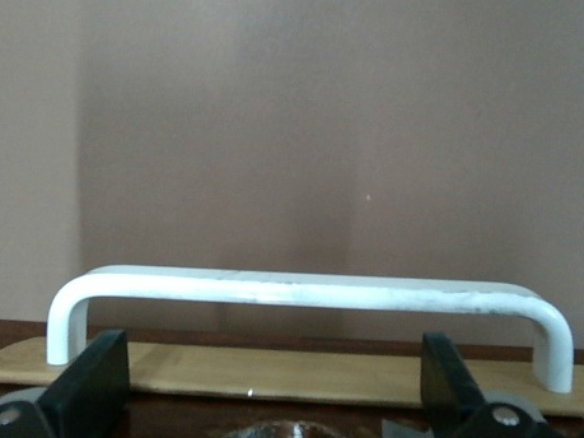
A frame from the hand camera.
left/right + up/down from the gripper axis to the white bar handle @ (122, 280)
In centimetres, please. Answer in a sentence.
It's 5.3 cm to the left and 2.5 cm up.
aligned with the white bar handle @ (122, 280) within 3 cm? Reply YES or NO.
NO
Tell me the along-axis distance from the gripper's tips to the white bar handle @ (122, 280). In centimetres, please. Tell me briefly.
About 0.6 cm, forward only.
